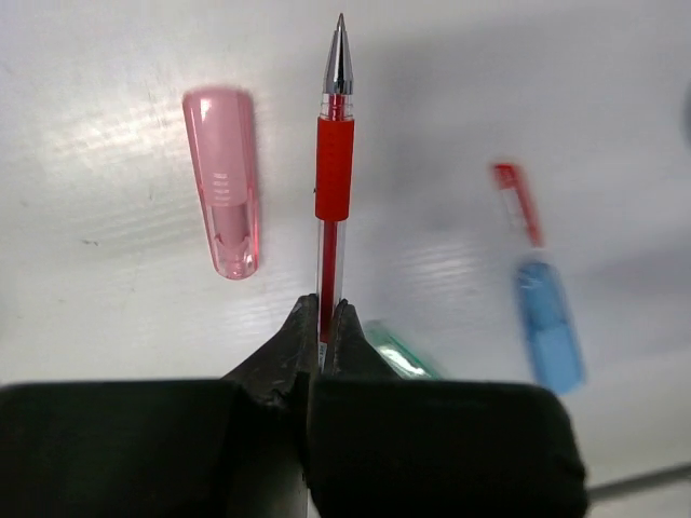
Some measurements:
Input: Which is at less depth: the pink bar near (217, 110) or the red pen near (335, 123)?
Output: The red pen
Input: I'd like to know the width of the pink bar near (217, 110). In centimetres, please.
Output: 2.6 cm
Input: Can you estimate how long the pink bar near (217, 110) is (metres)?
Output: 0.088 m
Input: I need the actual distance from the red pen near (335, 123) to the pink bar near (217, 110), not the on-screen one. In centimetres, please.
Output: 8.8 cm
